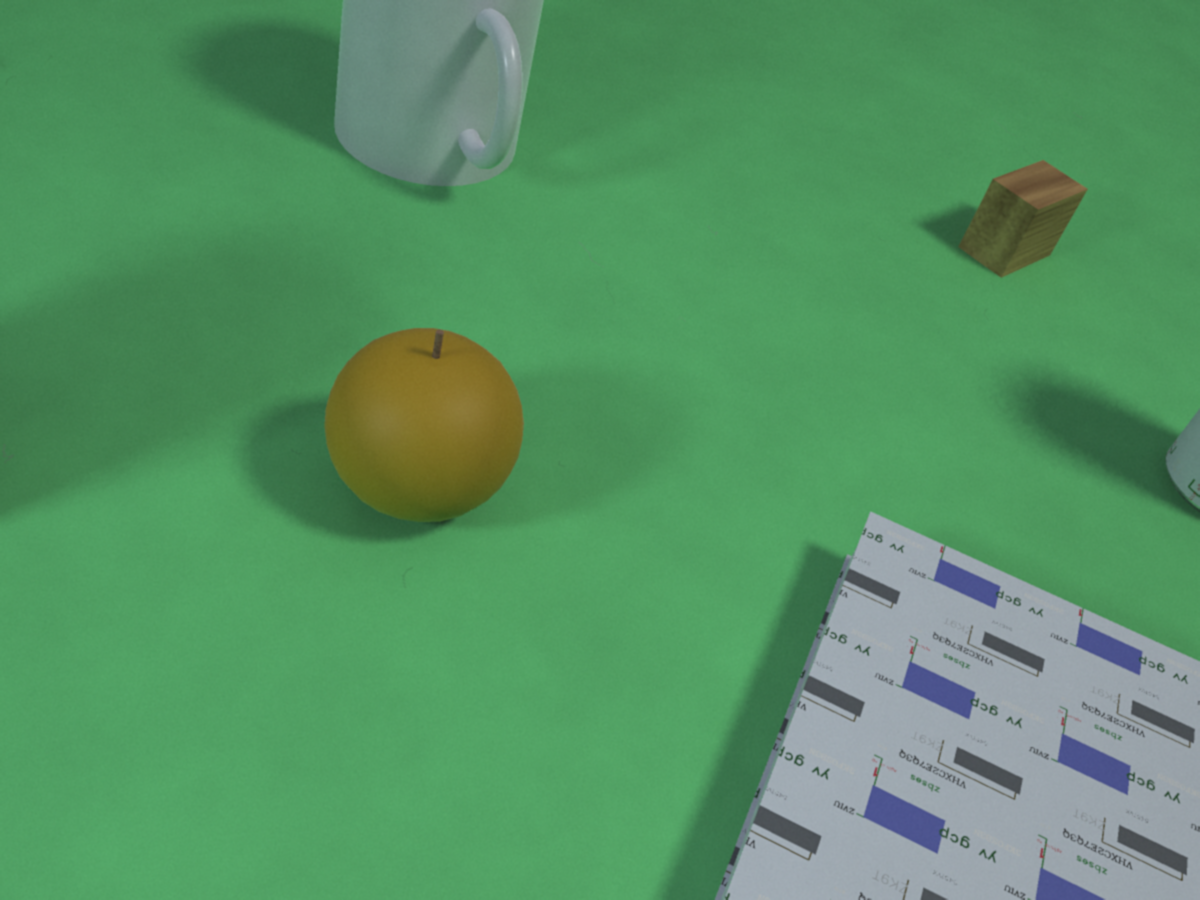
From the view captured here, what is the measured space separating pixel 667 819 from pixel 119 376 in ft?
0.815

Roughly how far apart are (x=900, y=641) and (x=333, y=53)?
1.411 ft

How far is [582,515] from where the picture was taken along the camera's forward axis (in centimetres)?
43.8

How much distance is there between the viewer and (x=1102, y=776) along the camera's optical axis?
37.2 centimetres

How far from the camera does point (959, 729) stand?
373mm

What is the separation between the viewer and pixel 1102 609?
46.1 cm

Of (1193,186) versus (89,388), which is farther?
(1193,186)

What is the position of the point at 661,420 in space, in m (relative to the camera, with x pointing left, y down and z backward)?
(-0.024, -0.012, -0.484)

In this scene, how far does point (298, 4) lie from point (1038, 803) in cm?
54.6

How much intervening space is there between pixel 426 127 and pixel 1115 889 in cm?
40.3

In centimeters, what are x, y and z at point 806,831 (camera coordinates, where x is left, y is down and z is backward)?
(-5.7, 10.5, -33.7)

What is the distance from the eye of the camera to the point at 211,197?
1.721ft

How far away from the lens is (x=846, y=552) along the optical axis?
0.453m

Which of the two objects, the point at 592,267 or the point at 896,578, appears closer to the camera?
the point at 896,578

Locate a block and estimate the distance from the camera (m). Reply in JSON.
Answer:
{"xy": [1022, 217], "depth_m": 0.596}

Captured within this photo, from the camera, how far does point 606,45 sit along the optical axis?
2.320 feet

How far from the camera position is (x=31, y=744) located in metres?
0.333

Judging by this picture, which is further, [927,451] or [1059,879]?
[927,451]
